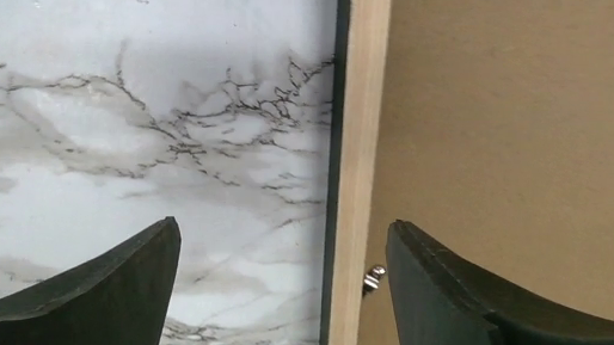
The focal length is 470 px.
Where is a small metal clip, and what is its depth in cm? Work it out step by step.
Pixel: (375, 275)
Edge pixels: (363, 295), (380, 265)
Apparent span = √((380 − 363)² + (295 − 265)²) = 34 px
True span ≈ 1.8 cm
Distance = focal length × true span ÷ apparent span = 470 × 1.8 ÷ 34 = 24.9 cm
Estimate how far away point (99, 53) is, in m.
0.17
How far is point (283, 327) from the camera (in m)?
0.25
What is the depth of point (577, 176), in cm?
23.0
